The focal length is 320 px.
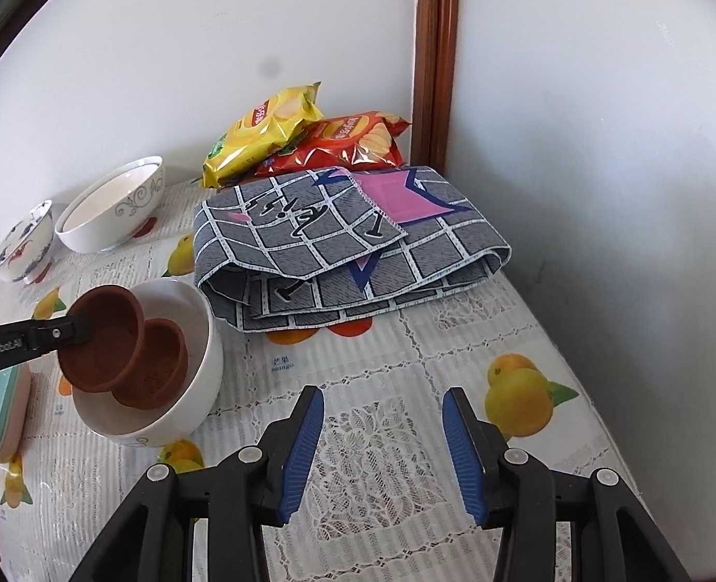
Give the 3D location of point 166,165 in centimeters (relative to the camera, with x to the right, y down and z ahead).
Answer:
(-33.4, -22.2, 45.3)

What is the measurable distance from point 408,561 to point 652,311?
1.015 ft

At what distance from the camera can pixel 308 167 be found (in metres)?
0.383

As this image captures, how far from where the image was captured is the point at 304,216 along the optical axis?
0.964ft

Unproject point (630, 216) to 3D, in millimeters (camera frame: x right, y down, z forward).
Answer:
(264, -81, 223)

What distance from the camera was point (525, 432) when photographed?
0.571 ft

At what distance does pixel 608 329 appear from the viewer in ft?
0.917

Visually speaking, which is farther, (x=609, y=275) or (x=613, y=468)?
(x=609, y=275)

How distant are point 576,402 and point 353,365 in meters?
0.169

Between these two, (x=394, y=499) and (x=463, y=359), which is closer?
(x=394, y=499)

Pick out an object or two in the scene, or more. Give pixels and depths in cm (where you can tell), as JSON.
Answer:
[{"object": "folded grey cloth", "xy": [346, 241], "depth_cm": 26.9}, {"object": "white bowl", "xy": [196, 376]}, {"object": "held brown bowl", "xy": [103, 345]}]

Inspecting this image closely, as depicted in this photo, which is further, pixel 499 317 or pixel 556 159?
pixel 556 159

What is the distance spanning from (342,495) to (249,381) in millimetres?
103

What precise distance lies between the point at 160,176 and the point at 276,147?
0.172 metres

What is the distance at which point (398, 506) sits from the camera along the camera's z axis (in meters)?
0.151

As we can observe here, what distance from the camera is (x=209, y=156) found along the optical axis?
37.5 centimetres

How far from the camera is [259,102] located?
1.452ft

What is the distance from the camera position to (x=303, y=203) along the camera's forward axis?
0.978 feet
